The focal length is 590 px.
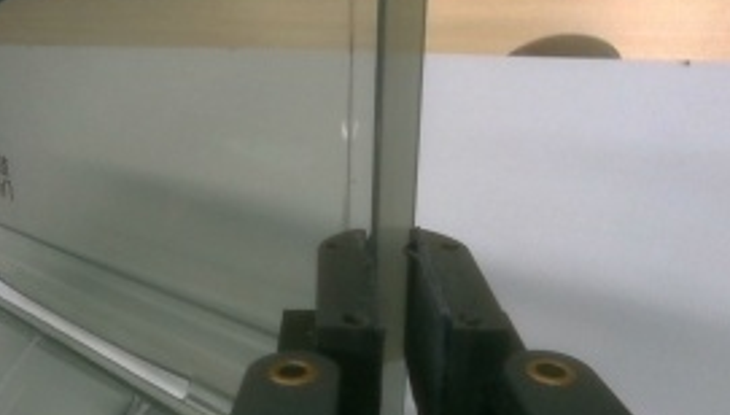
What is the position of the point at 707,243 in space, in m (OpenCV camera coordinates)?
(0.087, 0.009, 0.152)

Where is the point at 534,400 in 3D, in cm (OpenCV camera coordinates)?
(1.9, 2.1, 6.5)

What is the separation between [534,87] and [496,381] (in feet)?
0.510

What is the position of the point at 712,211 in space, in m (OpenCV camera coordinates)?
(0.091, 0.001, 0.157)

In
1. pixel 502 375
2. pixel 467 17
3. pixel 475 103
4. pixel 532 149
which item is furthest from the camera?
pixel 467 17

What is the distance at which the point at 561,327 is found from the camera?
151mm

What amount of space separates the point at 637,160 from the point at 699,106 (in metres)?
0.026

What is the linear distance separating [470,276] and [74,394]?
126 millimetres

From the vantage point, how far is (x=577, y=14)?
25.7 cm

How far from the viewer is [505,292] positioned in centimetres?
16.2

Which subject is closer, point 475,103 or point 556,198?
point 556,198

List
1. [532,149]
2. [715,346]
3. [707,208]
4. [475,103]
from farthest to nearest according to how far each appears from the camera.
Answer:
[475,103], [532,149], [707,208], [715,346]

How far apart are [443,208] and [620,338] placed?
0.066m

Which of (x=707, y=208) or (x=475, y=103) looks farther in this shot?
(x=475, y=103)

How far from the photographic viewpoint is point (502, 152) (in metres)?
0.194

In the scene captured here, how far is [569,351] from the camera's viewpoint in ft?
0.479

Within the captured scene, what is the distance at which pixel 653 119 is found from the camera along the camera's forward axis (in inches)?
7.17

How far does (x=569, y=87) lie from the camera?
0.202m

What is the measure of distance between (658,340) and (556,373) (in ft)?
0.278

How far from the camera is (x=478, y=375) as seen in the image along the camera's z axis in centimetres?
7.6

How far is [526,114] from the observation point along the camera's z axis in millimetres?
201

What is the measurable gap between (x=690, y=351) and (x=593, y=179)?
0.057 m

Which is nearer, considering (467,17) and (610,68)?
(610,68)
